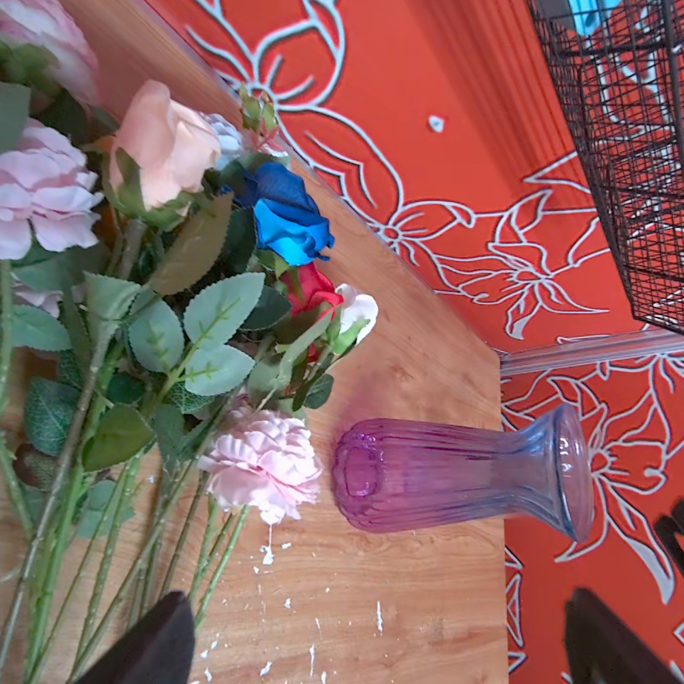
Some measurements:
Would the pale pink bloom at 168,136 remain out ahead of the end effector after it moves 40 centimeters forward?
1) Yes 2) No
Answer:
2) No
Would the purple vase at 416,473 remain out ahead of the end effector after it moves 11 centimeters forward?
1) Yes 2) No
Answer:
1) Yes
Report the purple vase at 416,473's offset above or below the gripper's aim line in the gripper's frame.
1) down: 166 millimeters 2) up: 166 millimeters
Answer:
1) down: 166 millimeters
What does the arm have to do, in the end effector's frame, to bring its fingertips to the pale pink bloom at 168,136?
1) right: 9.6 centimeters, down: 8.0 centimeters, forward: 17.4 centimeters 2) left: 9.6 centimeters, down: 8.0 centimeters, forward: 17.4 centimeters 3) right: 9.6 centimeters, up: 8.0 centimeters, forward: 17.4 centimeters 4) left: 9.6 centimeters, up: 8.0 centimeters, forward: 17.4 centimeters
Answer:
4) left: 9.6 centimeters, up: 8.0 centimeters, forward: 17.4 centimeters
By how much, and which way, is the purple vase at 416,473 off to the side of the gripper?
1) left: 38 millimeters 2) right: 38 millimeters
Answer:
2) right: 38 millimeters
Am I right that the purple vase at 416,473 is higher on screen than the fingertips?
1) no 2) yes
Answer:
2) yes
